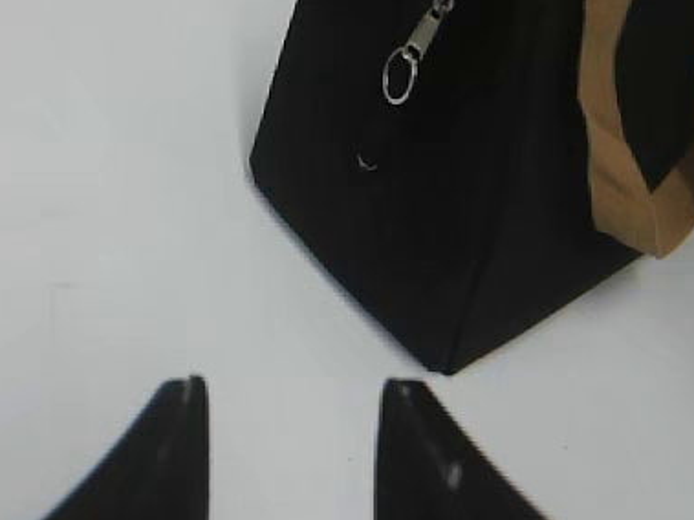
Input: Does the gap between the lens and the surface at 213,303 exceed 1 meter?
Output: no
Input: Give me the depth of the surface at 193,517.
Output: 10.6 centimeters
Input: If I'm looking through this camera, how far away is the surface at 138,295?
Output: 43.2 centimeters
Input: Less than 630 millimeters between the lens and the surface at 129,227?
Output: yes
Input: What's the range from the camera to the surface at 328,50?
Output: 36.4 centimeters
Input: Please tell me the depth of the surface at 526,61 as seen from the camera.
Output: 29.8 centimeters
